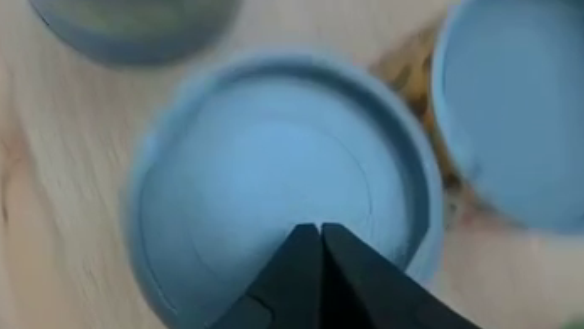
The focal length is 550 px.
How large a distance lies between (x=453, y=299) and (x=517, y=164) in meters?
0.063

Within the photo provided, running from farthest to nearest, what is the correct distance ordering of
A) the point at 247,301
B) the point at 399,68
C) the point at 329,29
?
the point at 329,29 > the point at 399,68 > the point at 247,301

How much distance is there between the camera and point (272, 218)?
111mm

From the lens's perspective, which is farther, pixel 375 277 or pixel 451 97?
pixel 451 97

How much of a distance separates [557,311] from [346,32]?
0.116 metres

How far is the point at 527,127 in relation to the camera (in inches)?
5.36

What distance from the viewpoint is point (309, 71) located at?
11.7 centimetres

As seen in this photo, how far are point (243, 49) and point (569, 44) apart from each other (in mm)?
90

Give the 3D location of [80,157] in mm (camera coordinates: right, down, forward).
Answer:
(-60, -2, 153)

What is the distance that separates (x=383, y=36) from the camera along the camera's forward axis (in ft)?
0.599

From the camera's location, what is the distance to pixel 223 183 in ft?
0.362

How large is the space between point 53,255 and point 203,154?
109mm

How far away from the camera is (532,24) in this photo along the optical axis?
0.137 meters

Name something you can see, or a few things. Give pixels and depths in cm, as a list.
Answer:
- pale blue lid [284,194]: 11.2 cm

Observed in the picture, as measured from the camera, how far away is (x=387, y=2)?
18.4 centimetres

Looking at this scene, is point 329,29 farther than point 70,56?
Yes

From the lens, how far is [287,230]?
4.37 inches

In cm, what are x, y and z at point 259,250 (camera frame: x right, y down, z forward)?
(-0.7, 1.7, 10.9)
